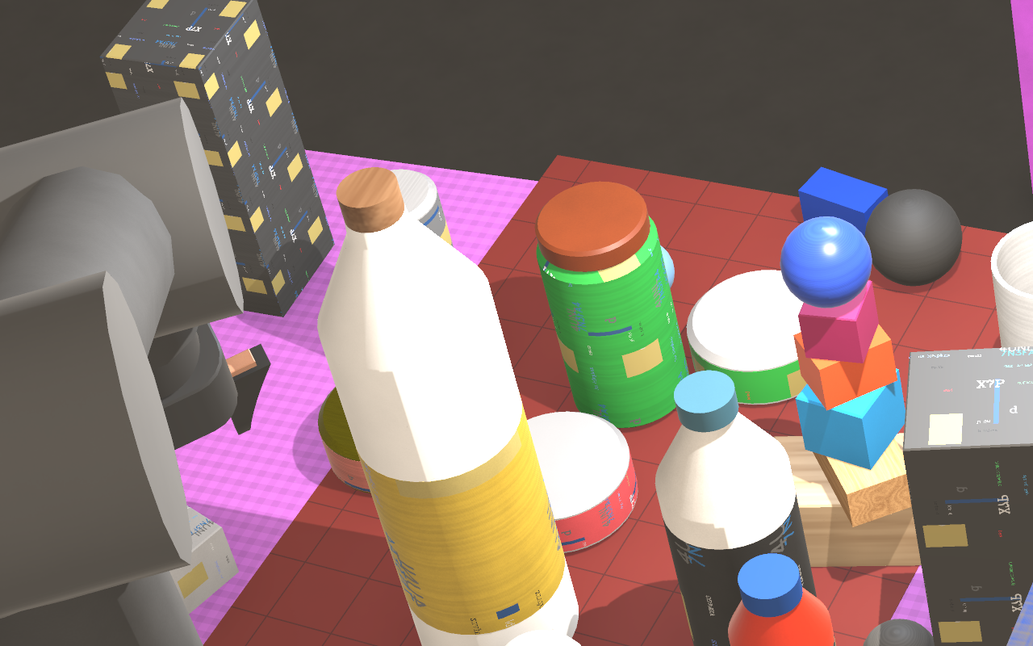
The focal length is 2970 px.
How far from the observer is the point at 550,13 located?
135.21 inches

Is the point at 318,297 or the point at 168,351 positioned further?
the point at 318,297

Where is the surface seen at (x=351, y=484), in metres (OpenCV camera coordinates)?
(-0.095, 0.093, 1.714)

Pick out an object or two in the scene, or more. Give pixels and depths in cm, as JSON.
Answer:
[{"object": "bottle", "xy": [724, 503], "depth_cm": 145.6}]

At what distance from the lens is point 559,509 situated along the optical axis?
1626mm

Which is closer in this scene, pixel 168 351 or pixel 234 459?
pixel 168 351

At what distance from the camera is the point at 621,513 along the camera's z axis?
1.647 meters

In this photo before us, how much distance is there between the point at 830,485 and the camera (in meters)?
1.578

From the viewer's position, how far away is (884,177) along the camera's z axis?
10.159 ft

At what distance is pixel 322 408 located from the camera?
1.729 metres

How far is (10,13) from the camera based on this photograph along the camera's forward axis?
3.666 meters

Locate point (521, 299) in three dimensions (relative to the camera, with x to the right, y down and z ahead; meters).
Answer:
(0.003, -0.014, 1.816)

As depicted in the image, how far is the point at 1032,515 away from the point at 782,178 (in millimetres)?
1731

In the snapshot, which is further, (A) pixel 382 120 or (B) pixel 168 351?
(A) pixel 382 120

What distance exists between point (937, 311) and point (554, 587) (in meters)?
0.314

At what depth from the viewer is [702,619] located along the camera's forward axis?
4.981ft

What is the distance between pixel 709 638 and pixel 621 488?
14.0 centimetres

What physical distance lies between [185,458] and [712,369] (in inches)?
12.71
